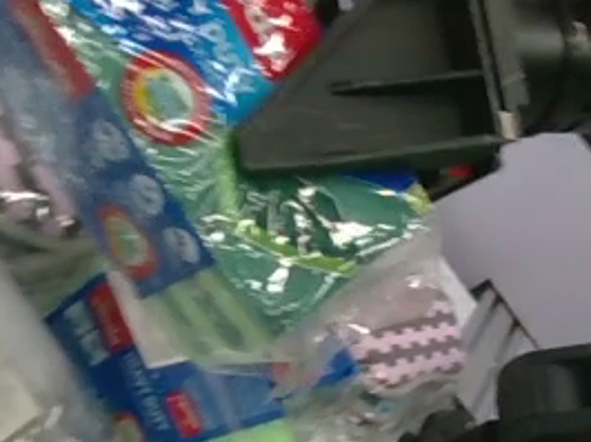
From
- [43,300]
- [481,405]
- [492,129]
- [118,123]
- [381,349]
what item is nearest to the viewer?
[118,123]

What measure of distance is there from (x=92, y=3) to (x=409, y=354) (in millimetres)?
372

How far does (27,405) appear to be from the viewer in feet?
1.123

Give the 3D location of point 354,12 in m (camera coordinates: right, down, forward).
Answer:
(0.018, -0.061, 0.266)

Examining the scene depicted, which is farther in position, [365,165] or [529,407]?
[529,407]

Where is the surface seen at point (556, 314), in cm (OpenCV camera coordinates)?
(25.3, 9.0, 81.5)

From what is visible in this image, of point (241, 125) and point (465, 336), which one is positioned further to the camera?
point (465, 336)

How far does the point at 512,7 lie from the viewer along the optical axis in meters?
0.305

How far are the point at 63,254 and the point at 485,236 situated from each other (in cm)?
49.0

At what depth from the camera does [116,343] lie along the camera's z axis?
1.304 feet

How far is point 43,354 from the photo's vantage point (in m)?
0.364

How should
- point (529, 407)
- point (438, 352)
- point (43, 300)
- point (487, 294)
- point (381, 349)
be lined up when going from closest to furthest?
point (43, 300)
point (529, 407)
point (381, 349)
point (438, 352)
point (487, 294)

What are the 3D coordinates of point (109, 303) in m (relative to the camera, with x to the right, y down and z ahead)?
(-0.082, 0.038, 0.400)

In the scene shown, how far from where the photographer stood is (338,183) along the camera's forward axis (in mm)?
258

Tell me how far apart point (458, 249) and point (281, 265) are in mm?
610

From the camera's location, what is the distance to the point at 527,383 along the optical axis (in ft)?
1.702

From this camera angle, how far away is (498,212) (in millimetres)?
803

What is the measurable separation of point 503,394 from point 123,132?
360mm

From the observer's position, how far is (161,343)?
40.1cm

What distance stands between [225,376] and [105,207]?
0.175m

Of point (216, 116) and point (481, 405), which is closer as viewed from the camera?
point (216, 116)

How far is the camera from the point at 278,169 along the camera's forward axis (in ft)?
0.810

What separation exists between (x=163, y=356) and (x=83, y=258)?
0.067m
